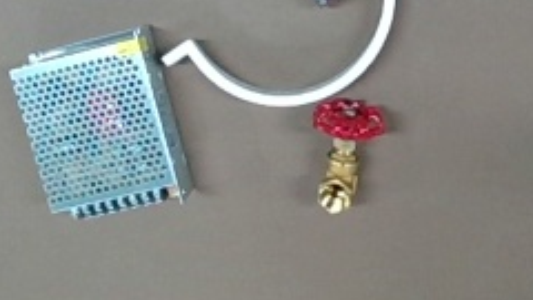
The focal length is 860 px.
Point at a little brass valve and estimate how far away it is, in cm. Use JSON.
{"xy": [352, 121], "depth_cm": 59.8}
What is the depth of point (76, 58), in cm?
60.8
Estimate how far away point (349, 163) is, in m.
0.612
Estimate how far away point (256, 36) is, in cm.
63.2
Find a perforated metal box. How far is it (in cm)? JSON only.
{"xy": [96, 107], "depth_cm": 61.1}
